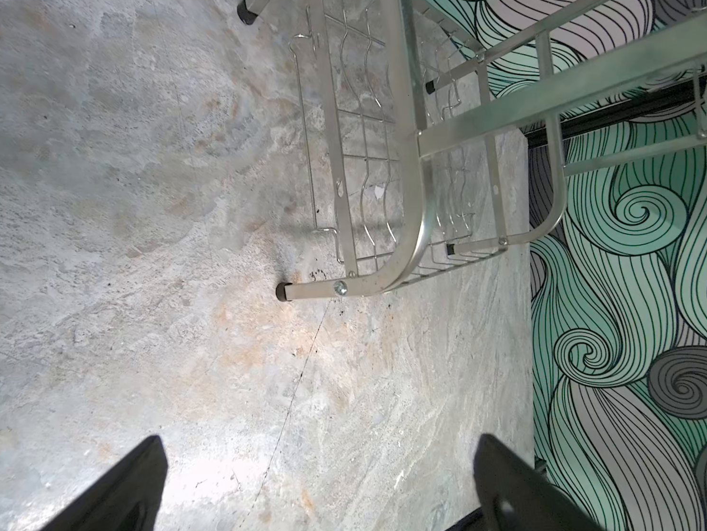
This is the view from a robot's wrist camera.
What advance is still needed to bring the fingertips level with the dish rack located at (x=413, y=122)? Still 0.113 m.
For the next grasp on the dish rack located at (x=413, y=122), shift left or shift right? It's right for the dish rack located at (x=413, y=122).
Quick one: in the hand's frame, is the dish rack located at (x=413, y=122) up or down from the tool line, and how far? Move the gripper 0.075 m up.
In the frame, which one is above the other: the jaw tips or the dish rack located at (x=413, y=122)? The dish rack located at (x=413, y=122) appears above the jaw tips in the frame.
